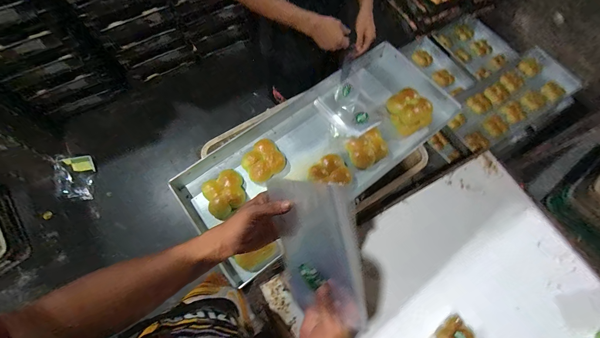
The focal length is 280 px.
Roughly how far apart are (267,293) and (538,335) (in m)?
1.055

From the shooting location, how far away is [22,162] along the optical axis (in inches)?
50.57

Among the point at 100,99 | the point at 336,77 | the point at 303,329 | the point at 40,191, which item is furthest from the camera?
the point at 100,99

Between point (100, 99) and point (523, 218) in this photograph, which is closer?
point (523, 218)

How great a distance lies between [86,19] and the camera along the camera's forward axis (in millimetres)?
1230

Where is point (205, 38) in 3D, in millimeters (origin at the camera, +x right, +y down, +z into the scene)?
(-555, -767, 1619)

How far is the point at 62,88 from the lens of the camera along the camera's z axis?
141.8 centimetres

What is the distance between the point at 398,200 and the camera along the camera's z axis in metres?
1.156

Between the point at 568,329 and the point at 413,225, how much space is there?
633mm

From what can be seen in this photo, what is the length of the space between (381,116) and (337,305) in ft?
2.120

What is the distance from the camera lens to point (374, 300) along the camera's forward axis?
1048 mm

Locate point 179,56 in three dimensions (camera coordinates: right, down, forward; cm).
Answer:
(-70.7, -65.8, 161.5)

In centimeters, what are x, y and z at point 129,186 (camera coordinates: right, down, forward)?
(-91.1, 9.2, 147.4)

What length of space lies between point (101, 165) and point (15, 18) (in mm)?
697

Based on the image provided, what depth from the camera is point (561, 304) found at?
3.440 ft

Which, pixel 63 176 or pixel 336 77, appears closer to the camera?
pixel 336 77

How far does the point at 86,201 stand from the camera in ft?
4.624

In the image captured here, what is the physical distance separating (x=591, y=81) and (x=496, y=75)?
0.670m

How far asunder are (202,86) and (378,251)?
1.407 meters

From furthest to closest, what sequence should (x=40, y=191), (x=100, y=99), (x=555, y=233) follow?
(x=100, y=99) → (x=40, y=191) → (x=555, y=233)

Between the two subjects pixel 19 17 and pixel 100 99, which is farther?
pixel 100 99

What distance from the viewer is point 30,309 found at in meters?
0.317

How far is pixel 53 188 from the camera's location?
4.471ft
